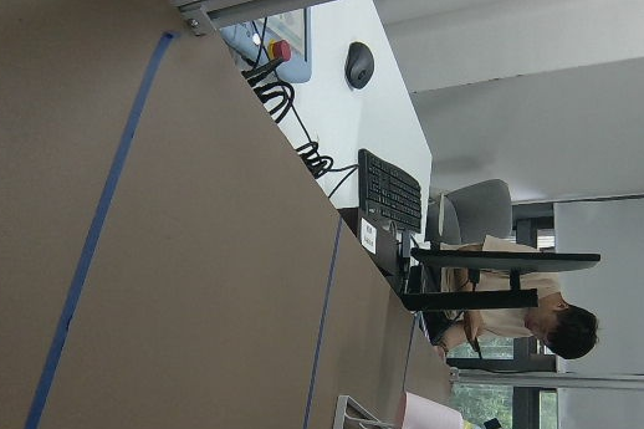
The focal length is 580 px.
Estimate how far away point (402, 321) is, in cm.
110.8
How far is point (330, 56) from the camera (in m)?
1.077
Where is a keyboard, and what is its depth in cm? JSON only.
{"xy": [389, 195], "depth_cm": 132.6}
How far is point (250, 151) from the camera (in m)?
0.614
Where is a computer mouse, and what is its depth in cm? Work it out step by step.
Position in the image: (359, 66)
Opposite edges: (359, 42), (359, 88)
Apparent size = 88 - 42 = 46 px
Real size: about 9.2 cm
Depth = focal length * real size / apparent size = 580 * 9.2 / 46 = 116.0 cm
